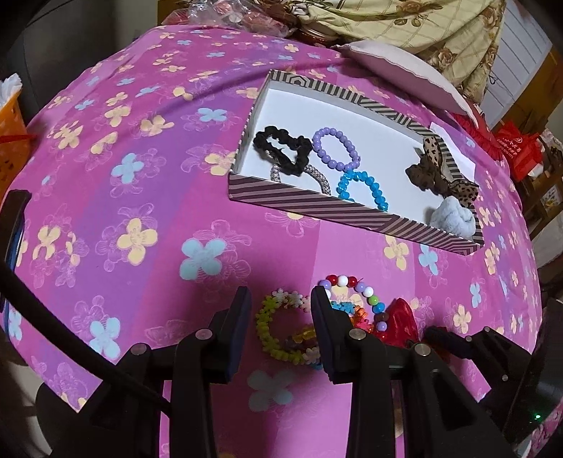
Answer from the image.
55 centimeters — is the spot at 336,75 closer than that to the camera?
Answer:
yes
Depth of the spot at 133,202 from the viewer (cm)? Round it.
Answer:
about 17 centimeters
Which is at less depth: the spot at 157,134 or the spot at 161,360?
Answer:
the spot at 161,360
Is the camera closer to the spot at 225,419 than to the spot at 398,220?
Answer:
yes
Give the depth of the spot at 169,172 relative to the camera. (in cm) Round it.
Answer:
about 20 centimeters
